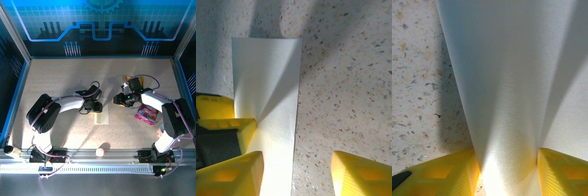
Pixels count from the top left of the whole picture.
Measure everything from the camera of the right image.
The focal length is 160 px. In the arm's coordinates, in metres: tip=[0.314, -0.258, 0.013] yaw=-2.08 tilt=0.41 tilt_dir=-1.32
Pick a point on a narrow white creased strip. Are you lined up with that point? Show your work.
Narrow white creased strip: at (517, 74)
Where the gripper would land: (506, 154)
Error right in the picture ≈ 0.006 m
Error up in the picture ≈ 0.047 m
Picture right, in the arm's axes = (cos(yaw), sin(yaw)) = (cos(-2.08), sin(-2.08)) = (-0.487, -0.873)
Picture up, in the arm's axes = (-sin(yaw), cos(yaw)) = (0.873, -0.487)
Move = error right · picture right + error up · picture up = 0.006 · (-0.487, -0.873) + 0.047 · (0.873, -0.487) = (0.038, -0.028) m
Target = tip + move = (0.314, -0.258) + (0.038, -0.028) = (0.352, -0.286) m
Length of the move = √(0.038² + (-0.028)²) = 0.047 m
Lined up (within 0.02 m)? 0.047 ≥ 0.02, so no
